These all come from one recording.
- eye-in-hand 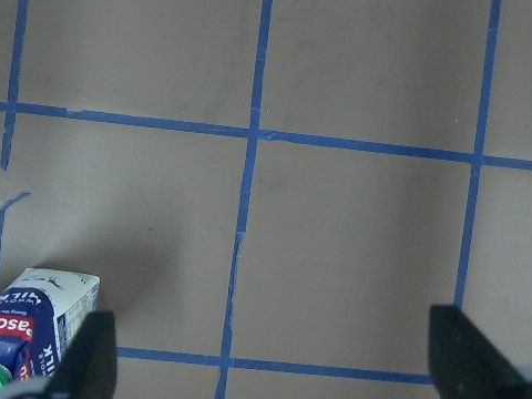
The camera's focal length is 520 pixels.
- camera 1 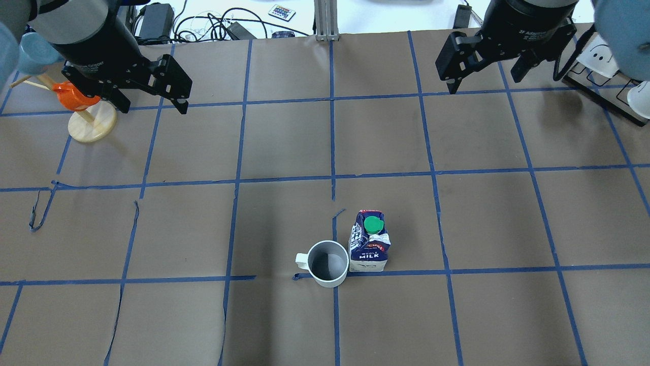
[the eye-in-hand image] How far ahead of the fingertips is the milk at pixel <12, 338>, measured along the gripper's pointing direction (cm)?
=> Approx. 18.9 cm.
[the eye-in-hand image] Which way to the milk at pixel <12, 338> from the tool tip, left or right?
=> Left.
